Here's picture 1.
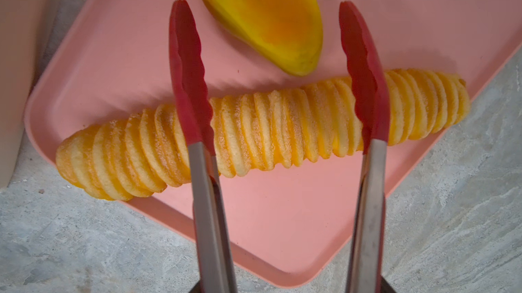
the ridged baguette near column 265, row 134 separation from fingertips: 0.097 metres
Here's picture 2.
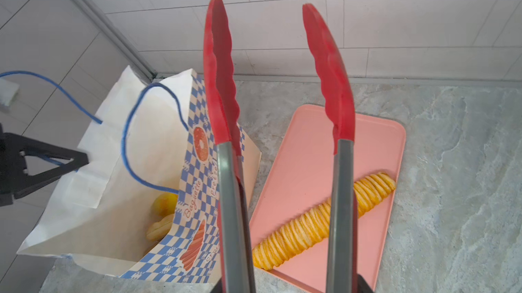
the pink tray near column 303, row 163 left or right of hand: right
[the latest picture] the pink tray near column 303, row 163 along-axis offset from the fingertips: 0.409 metres
